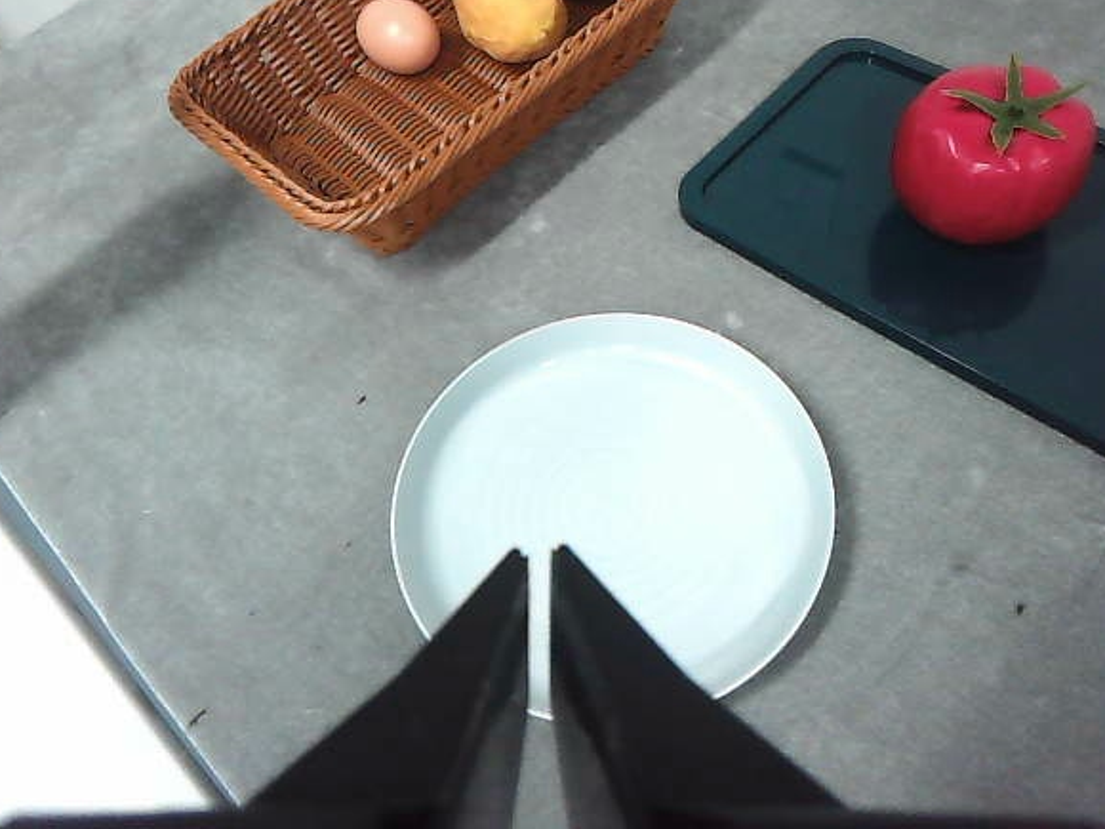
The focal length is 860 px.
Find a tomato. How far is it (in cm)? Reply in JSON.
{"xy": [991, 151], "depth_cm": 36.2}
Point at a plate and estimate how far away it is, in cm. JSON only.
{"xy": [614, 496], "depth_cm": 37.6}
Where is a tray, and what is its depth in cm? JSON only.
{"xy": [863, 222], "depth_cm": 42.9}
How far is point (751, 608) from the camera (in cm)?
33.9
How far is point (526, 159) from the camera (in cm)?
50.2
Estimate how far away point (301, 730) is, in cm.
35.0
